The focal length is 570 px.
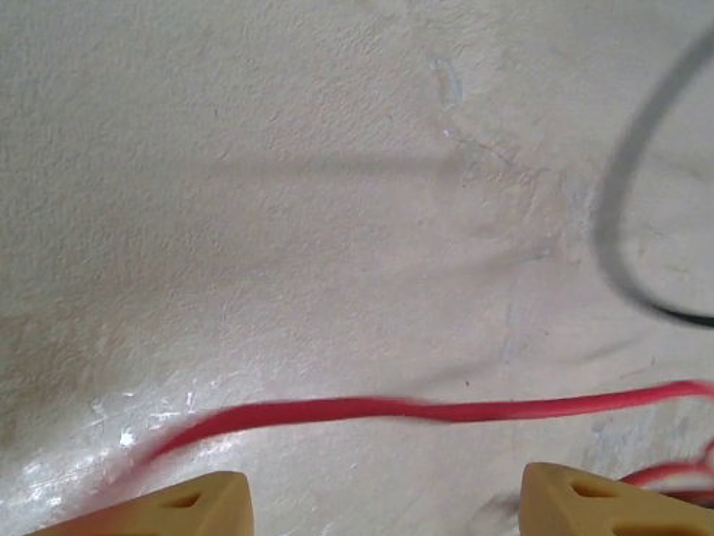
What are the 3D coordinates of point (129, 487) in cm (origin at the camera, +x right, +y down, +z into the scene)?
(-4.8, 4.6, 11.9)

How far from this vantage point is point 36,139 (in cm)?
10.0

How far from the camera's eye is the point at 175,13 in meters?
0.111

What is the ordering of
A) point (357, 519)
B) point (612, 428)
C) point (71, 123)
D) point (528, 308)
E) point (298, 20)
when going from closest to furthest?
point (71, 123) → point (298, 20) → point (357, 519) → point (528, 308) → point (612, 428)

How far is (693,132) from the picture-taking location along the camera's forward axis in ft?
0.800

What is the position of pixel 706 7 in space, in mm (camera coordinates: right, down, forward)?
(148, -110, 234)

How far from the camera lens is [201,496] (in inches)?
3.18

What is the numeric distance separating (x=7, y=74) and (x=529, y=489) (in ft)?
0.359

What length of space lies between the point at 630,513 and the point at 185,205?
0.315 ft

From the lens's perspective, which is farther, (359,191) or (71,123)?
(359,191)

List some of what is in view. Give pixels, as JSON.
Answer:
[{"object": "dark strand", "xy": [607, 231]}, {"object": "red strand", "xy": [497, 409]}]

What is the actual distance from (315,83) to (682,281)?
21.5 cm

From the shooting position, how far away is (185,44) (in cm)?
11.3

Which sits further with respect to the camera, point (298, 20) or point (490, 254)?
point (490, 254)

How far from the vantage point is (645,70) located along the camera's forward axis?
0.213 meters

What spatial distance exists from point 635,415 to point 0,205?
0.839 ft

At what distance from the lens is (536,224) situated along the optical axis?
0.187 meters

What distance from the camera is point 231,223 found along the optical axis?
124 mm
